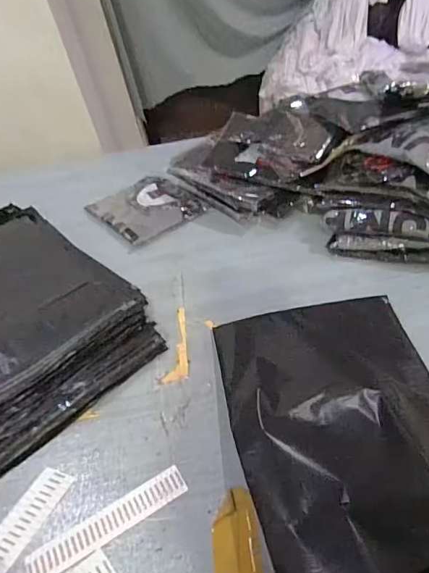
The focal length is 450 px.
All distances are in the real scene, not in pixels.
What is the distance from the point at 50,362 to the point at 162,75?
2020 mm

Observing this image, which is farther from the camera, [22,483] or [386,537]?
[22,483]

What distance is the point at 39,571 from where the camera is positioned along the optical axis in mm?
471

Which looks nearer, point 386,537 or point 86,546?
point 386,537

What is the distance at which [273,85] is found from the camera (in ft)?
6.618

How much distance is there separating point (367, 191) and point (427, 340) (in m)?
0.276

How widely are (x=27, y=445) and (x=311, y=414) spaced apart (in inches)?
14.07

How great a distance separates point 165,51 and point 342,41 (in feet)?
2.808

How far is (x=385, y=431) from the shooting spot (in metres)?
0.423

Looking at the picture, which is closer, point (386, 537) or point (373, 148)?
point (386, 537)

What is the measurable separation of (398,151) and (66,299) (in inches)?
22.95

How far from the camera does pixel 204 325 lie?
0.706 m

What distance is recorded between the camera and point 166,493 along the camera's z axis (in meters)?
0.503

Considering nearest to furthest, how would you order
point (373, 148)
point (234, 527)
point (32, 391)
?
point (234, 527)
point (32, 391)
point (373, 148)

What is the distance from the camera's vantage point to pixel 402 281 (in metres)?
0.693

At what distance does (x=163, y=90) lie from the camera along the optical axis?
236.9cm

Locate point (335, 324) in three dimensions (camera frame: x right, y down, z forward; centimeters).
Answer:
(17.4, 5.6, 61.3)

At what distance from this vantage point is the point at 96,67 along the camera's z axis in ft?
7.385

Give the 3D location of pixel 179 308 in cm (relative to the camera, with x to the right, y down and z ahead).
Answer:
(-5.0, 3.9, 74.8)

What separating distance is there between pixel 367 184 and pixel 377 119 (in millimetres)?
125

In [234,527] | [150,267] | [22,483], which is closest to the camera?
[234,527]

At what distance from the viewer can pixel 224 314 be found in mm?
717

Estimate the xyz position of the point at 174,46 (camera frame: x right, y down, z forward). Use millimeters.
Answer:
(-165, -1136, 2280)
